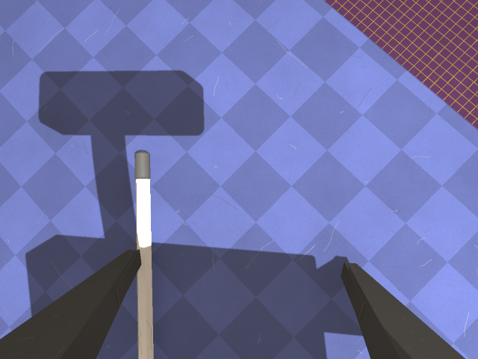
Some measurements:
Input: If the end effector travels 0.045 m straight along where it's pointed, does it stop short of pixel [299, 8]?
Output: yes
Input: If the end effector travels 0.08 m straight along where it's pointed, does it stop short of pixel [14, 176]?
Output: no
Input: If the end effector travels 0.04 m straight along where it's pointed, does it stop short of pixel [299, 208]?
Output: no
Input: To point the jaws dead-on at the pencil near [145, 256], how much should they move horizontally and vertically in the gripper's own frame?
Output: 0.048 m to the left, then 0.001 m up
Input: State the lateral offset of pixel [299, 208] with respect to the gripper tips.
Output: 0.030 m to the right
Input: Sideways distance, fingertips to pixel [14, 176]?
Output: 0.129 m to the left
